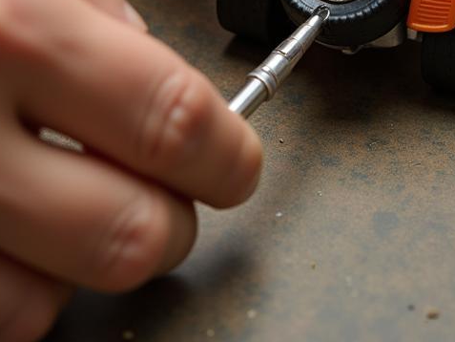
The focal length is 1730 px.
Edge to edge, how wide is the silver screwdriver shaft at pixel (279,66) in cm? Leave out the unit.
0.5

